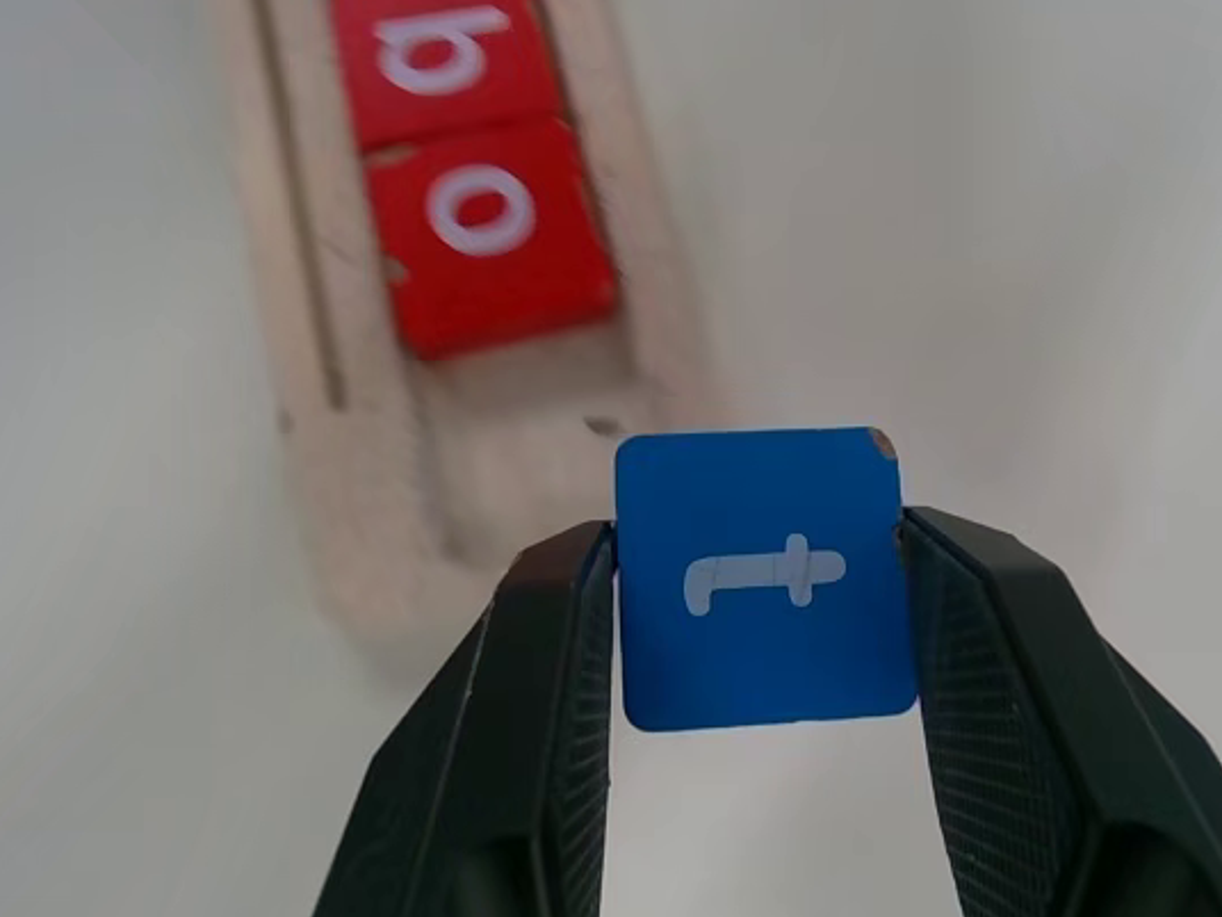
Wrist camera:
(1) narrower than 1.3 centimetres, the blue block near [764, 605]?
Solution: nope
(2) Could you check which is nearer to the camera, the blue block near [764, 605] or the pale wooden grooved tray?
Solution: the blue block
